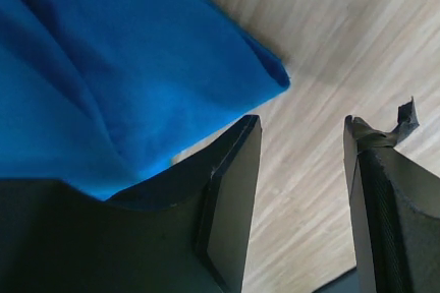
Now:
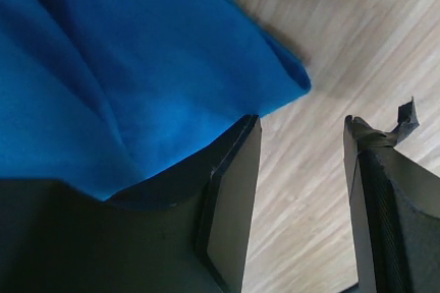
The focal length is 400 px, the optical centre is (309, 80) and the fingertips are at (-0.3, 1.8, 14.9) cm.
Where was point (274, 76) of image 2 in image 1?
[255, 74]
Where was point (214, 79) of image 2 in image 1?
[197, 78]
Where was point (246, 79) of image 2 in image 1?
[228, 77]
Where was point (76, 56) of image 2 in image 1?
[62, 58]
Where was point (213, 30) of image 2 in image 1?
[195, 30]
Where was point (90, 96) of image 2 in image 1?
[78, 96]
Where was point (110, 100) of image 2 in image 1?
[98, 99]
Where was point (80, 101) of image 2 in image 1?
[69, 101]
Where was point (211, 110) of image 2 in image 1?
[196, 108]
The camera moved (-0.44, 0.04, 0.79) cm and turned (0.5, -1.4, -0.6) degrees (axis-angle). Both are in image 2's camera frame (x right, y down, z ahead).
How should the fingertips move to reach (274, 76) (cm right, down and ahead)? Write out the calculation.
Match in image 1: (255, 74)
Lens distortion: small
With the camera's turn undone = (255, 74) rotated by (-0.5, 1.4, 0.6) degrees = (265, 77)
Parallax in x = 265 - 274 = -9 px, too small to triangulate
Depth by eye ≈ 14.4 cm
Right of the camera = (x - centre x) × depth / focal length = (274 - 309) × 14.4 / 400 = -1.3 cm
Down from the camera = (y - centre y) × depth / focal length = (76 - 80) × 14.4 / 400 = -0.1 cm
From the fingertips = (right, down, depth) - fingertips = (-1.3, -0.1, 14.4) - (-0.3, 1.8, 14.9) = (-1.0, -1.9, -0.5) cm
Between the fingers? maybe
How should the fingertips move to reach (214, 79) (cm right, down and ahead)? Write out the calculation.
Match in image 1: (197, 78)
Lens distortion: small
With the camera's turn undone = (197, 78) rotated by (-0.5, 1.4, 0.6) degrees = (207, 80)
Parallax in x = 207 - 214 = -7 px, too small to triangulate
Depth by eye ≈ 14.6 cm
Right of the camera = (x - centre x) × depth / focal length = (214 - 309) × 14.6 / 400 = -3.5 cm
Down from the camera = (y - centre y) × depth / focal length = (79 - 80) × 14.6 / 400 = 0.0 cm
From the fingertips = (right, down, depth) - fingertips = (-3.5, 0.0, 14.6) - (-0.3, 1.8, 14.9) = (-3.2, -1.8, -0.3) cm
Between the fingers? maybe
